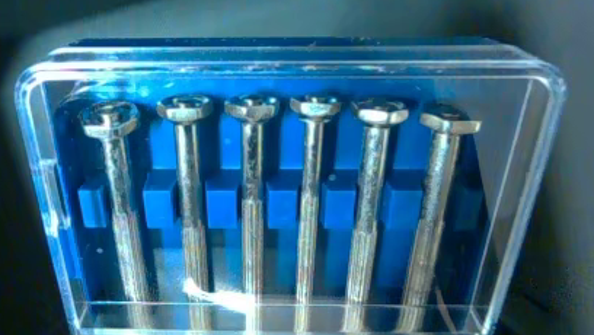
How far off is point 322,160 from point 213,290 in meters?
0.03

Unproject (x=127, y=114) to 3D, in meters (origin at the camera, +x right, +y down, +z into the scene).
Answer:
(-0.023, -0.007, 0.061)

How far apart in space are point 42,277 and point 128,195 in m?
0.14

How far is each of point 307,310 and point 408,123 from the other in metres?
0.03

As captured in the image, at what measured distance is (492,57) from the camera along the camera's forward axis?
65mm

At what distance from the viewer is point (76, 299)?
67 mm

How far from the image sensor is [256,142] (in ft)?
0.21

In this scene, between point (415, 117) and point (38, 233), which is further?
point (38, 233)

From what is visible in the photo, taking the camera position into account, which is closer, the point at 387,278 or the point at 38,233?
the point at 387,278

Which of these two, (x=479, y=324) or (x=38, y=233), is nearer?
(x=479, y=324)

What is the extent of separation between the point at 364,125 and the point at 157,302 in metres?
0.04

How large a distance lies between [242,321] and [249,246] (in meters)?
0.01

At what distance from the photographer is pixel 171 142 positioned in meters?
0.07

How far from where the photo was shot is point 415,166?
69 mm

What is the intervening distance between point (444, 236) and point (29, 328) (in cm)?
17.5

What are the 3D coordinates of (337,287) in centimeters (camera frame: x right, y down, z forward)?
(0.6, 1.8, 7.3)

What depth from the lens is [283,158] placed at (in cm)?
6.7

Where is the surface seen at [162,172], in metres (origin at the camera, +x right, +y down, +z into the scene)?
(-0.019, 0.001, 0.066)

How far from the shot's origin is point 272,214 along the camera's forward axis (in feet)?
0.22

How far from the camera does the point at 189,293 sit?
0.07 metres

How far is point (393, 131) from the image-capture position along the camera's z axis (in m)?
0.07
